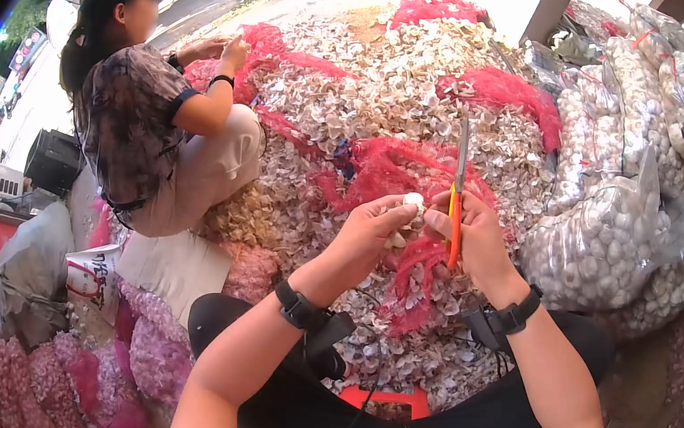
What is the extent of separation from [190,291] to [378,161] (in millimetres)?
679

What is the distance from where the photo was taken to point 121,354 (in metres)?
0.726

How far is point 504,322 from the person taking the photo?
0.267 metres

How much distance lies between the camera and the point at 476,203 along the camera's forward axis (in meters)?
0.319

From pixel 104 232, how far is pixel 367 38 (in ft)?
4.772

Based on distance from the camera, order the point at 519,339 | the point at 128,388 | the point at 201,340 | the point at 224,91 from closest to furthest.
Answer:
1. the point at 519,339
2. the point at 201,340
3. the point at 224,91
4. the point at 128,388

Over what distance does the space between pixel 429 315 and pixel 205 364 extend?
0.608 m

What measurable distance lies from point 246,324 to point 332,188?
52.8cm

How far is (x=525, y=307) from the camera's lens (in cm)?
25.2

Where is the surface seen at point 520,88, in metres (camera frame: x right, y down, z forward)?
(0.725, -0.554, 0.886)

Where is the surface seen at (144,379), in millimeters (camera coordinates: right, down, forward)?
(-766, 584, 695)

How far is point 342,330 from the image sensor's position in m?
0.312

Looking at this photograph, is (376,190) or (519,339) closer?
(519,339)

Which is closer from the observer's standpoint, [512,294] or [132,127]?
[512,294]

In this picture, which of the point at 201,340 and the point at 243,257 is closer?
the point at 201,340

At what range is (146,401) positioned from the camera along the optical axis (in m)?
0.726

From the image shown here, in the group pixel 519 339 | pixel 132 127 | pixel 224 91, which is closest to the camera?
pixel 519 339

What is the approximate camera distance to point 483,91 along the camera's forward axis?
0.836m

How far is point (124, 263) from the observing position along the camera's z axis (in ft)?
2.539

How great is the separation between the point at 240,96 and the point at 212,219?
0.485 meters

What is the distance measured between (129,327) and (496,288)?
1.219 m

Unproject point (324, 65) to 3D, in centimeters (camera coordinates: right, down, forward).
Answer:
(-7.1, -55.7, 92.1)

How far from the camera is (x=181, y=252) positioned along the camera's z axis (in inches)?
32.21
